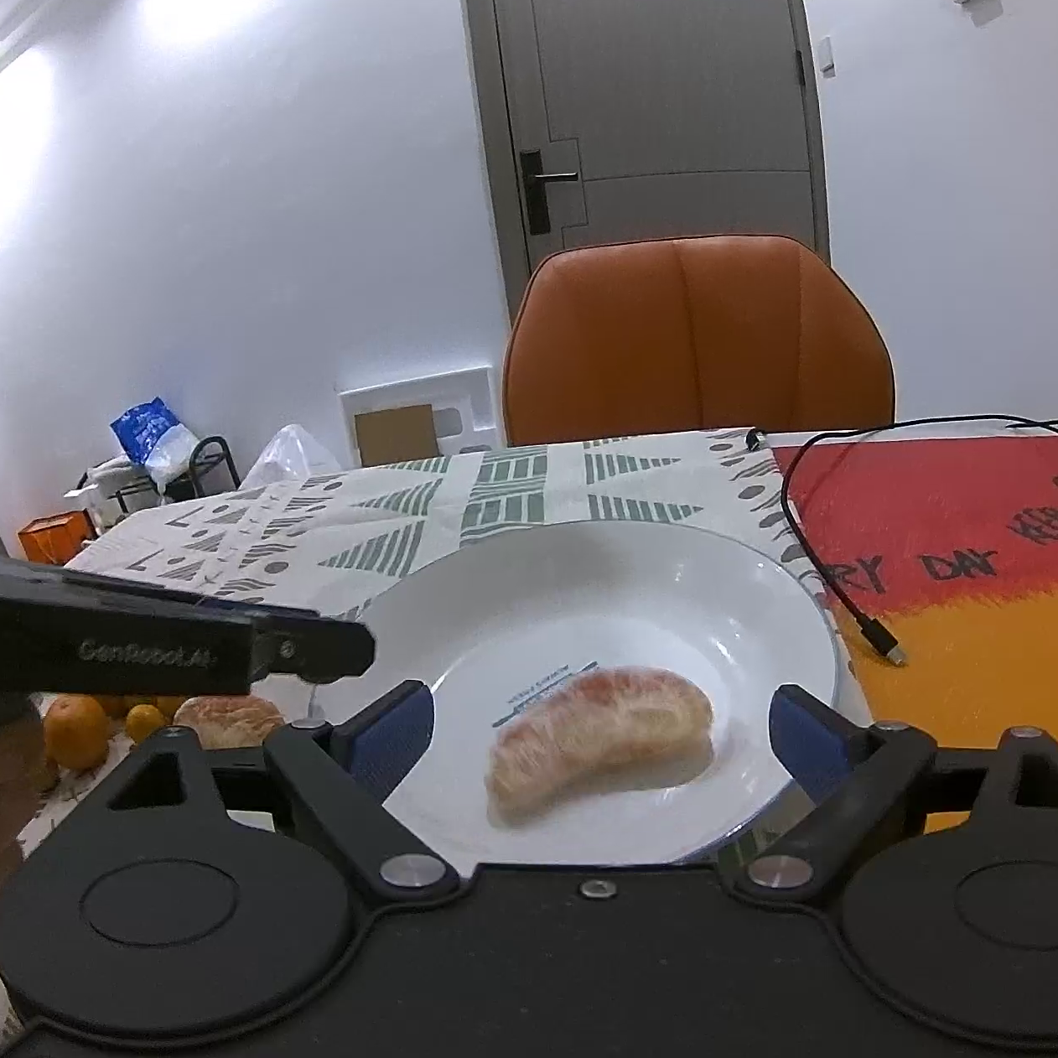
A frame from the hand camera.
distance the grey door at (647, 129) to the pomelo segment at (599, 741) ... 1646 mm
approx. length of the pomelo segment ... 87 mm
farther object (the grey door | the orange chair) ... the grey door
